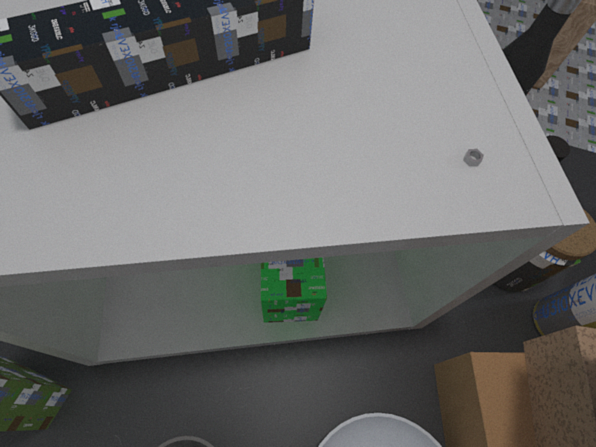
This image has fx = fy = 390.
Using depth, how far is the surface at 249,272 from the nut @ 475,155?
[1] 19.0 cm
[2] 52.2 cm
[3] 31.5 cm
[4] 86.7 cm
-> [3]
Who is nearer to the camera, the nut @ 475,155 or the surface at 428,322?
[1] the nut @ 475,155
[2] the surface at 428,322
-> [1]
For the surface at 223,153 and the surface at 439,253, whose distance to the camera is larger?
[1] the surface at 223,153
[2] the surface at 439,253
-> [2]
